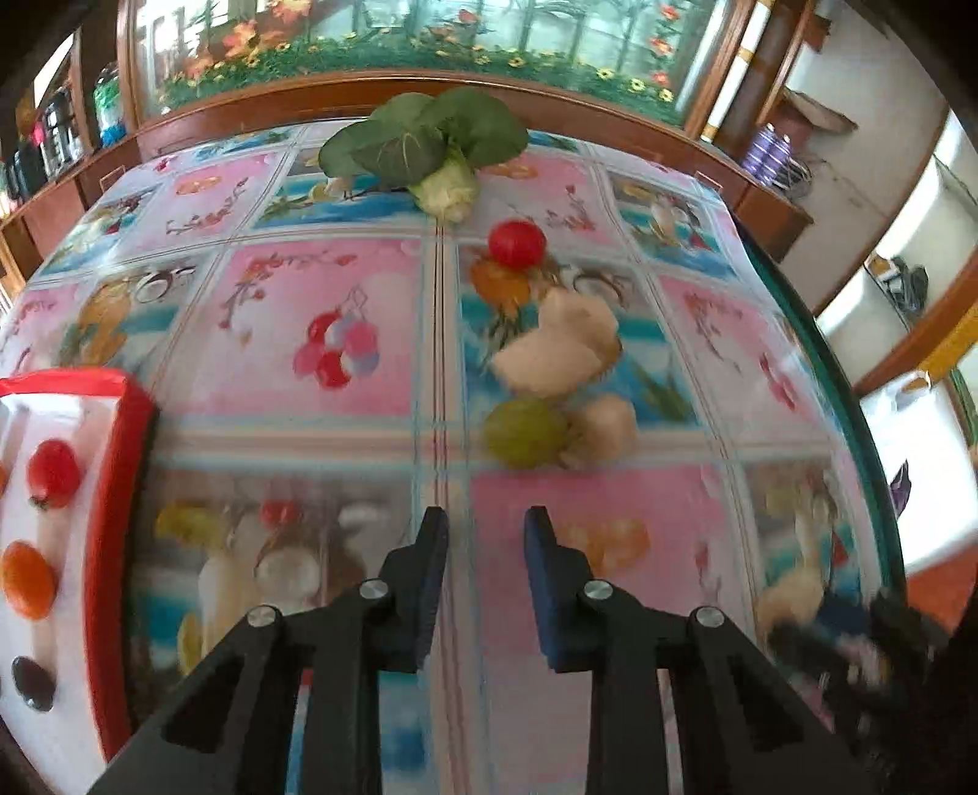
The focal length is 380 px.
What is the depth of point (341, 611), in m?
0.066
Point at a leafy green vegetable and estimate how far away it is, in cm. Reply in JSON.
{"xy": [422, 146], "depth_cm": 18.2}
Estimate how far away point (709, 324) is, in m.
0.223
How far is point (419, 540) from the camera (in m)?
0.097
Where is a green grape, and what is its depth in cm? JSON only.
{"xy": [525, 433], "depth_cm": 12.3}
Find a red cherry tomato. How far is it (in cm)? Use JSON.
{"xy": [517, 242], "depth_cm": 18.7}
